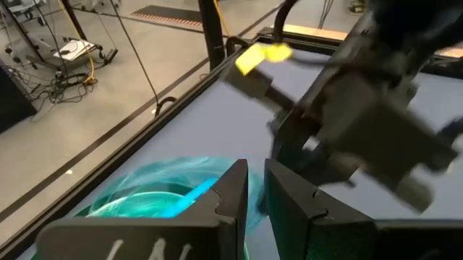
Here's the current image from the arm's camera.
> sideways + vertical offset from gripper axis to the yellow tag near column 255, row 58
Right by 5 mm; up by 47 mm.
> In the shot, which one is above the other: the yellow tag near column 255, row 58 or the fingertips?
The yellow tag near column 255, row 58.
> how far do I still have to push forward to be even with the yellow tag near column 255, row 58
Approximately 84 mm.
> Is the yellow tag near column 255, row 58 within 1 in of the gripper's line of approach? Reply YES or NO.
NO.
